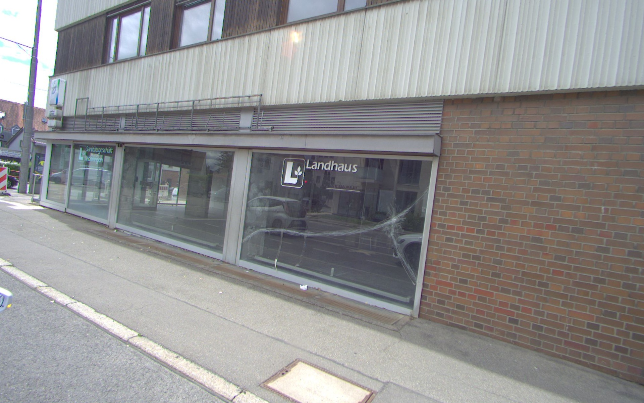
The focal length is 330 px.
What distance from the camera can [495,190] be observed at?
424 centimetres

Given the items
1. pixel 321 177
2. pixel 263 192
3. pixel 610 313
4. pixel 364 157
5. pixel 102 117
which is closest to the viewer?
pixel 610 313

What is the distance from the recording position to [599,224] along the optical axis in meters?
3.67

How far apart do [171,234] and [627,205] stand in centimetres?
839

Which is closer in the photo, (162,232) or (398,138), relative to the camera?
(398,138)

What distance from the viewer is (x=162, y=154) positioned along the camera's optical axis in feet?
47.7

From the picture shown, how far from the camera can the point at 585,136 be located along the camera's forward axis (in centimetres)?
379

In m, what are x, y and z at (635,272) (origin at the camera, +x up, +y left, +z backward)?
(-0.64, -3.30, -3.50)

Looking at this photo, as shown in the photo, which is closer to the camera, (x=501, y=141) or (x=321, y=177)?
(x=501, y=141)

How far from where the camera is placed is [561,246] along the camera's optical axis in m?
3.84

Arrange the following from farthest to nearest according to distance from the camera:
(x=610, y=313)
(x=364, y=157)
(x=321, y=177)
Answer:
(x=321, y=177)
(x=364, y=157)
(x=610, y=313)

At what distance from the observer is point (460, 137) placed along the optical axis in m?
4.51

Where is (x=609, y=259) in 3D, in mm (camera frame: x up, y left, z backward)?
(-517, -3135, -3626)

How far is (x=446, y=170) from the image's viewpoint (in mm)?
4586

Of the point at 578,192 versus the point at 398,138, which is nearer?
the point at 578,192

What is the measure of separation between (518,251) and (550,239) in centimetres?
36

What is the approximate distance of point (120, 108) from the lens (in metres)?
9.05

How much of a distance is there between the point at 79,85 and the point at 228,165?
5.45 m

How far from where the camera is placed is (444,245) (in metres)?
4.55

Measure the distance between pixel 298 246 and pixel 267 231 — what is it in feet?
11.5

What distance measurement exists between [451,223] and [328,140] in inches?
85.7

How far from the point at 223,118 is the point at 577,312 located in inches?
263

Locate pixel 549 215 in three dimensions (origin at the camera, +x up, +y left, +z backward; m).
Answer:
(-0.06, -2.69, -3.93)
